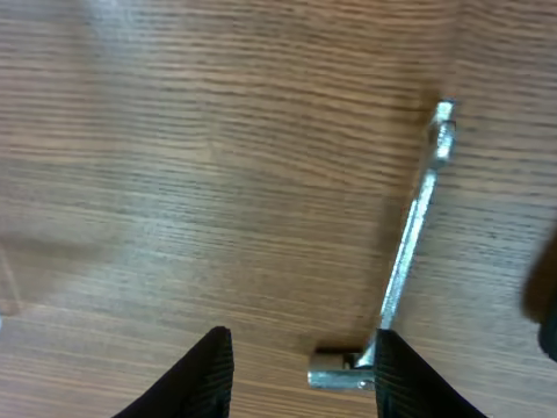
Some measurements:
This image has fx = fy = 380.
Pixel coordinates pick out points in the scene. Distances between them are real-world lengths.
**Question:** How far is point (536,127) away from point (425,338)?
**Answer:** 10.0 cm.

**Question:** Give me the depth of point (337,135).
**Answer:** 12.8 cm.

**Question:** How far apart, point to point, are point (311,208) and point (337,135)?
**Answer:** 3.0 cm.

